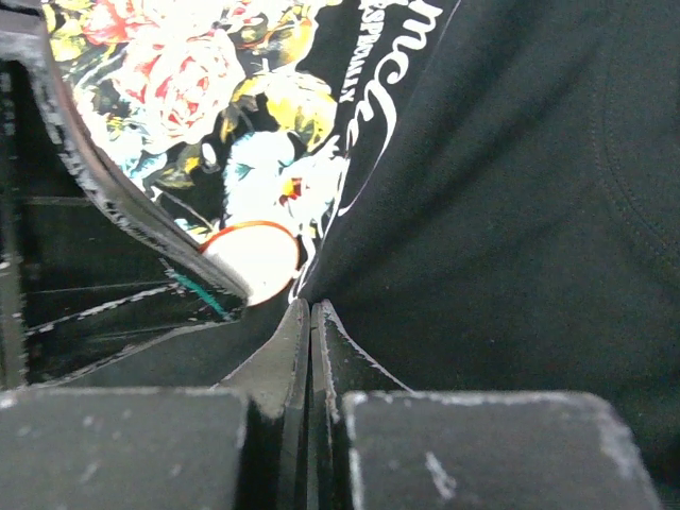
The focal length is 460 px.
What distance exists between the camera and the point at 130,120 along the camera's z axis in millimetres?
232

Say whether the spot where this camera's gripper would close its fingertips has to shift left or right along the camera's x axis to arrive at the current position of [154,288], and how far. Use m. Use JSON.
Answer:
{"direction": "left", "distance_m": 0.053}

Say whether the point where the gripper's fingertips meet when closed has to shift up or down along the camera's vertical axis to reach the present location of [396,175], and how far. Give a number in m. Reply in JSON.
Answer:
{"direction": "up", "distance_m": 0.042}

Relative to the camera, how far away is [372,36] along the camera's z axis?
201 millimetres

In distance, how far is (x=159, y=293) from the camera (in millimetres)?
154

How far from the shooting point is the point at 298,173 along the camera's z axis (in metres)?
0.202

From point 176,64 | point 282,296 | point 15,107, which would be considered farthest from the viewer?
point 176,64

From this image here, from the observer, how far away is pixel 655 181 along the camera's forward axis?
144 millimetres

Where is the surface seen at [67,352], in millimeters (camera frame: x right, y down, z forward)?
(-87, 31, 141)

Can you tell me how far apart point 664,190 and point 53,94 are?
166mm

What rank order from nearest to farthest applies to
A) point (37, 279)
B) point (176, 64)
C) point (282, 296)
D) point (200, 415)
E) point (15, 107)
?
point (200, 415) → point (15, 107) → point (37, 279) → point (282, 296) → point (176, 64)

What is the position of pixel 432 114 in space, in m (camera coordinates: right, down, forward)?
(0.029, -0.044, 0.146)

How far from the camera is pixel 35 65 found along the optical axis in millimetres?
87

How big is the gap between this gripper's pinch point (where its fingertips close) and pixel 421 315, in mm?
37

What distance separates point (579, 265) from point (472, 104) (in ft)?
0.200

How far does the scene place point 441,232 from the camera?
5.89 inches

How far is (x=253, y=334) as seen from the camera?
0.645 feet

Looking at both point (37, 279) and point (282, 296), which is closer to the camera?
point (37, 279)

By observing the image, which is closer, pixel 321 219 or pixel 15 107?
pixel 15 107

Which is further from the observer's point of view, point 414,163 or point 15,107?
point 414,163

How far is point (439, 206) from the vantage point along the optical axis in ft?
0.486

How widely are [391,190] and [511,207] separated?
0.130 ft

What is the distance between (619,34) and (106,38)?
242mm

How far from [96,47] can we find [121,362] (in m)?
0.172

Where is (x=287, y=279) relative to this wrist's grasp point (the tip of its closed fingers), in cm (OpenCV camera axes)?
(-1.3, -0.7, 4.7)

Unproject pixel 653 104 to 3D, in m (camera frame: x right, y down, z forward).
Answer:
(0.098, -0.047, 0.148)
